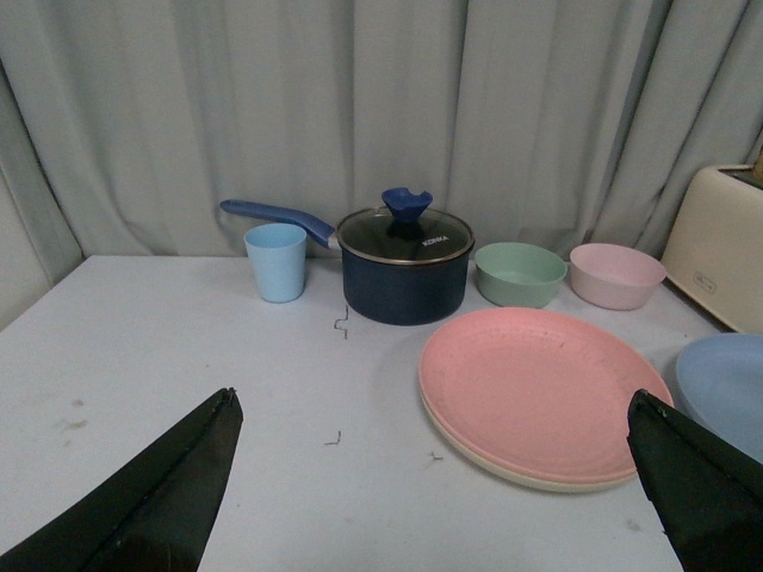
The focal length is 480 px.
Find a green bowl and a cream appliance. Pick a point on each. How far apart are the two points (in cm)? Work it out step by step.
Green bowl: pixel (509, 262), depth ≈ 67.8 cm
Cream appliance: pixel (713, 250), depth ≈ 58.9 cm
Difference in the image plane ≈ 23.2 cm
Depth difference = 67.8 - 58.9 = 8.9 cm
Straight-line distance = √(difference in the image plane² + depth difference²) = √(23.2² + 8.9²) = 24.8 cm
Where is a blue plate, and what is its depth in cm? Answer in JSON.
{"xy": [719, 368], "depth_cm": 51.2}
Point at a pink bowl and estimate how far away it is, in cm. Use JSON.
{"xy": [615, 288], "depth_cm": 59.8}
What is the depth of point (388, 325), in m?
0.57
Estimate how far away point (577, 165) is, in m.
0.63
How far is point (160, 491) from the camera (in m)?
0.07
